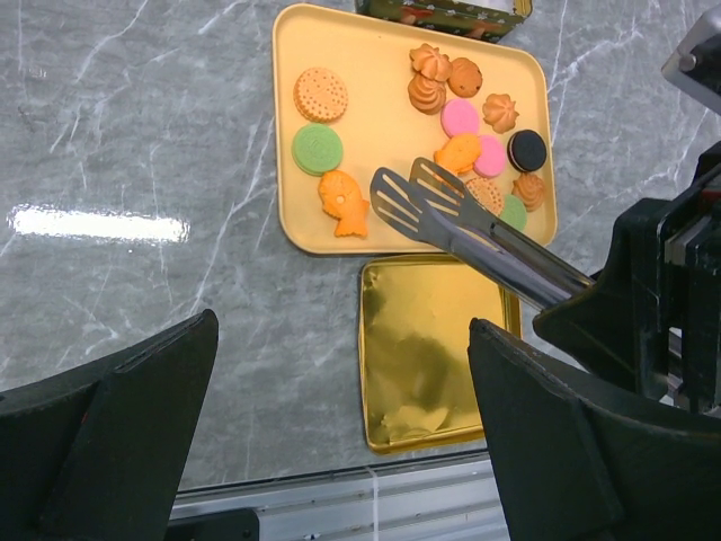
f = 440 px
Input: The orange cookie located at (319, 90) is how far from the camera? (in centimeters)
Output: 38.3 centimeters.
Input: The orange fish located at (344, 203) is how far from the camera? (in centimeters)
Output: 38.2 centimeters.
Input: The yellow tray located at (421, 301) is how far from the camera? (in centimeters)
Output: 42.2 centimeters.
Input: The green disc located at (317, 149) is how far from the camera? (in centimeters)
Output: 38.3 centimeters.
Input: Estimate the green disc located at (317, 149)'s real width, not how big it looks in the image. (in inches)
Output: 1.7 inches.
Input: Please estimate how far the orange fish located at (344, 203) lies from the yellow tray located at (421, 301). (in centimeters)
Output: 12.0 centimeters.
